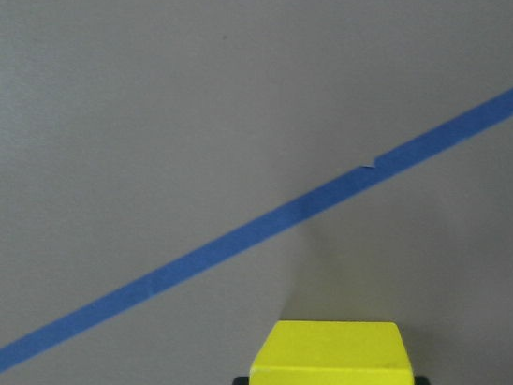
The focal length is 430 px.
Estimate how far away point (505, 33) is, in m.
0.175
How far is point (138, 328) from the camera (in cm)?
18.8
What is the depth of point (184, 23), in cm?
19.1
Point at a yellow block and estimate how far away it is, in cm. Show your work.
Location: (302, 352)
Opposite edges: (258, 352), (405, 352)
Apparent size = 405 - 258 = 147 px
Real size ≈ 4.8 cm
Distance from the camera = focal length × real size / apparent size = 430 × 4.8 / 147 = 14.0 cm
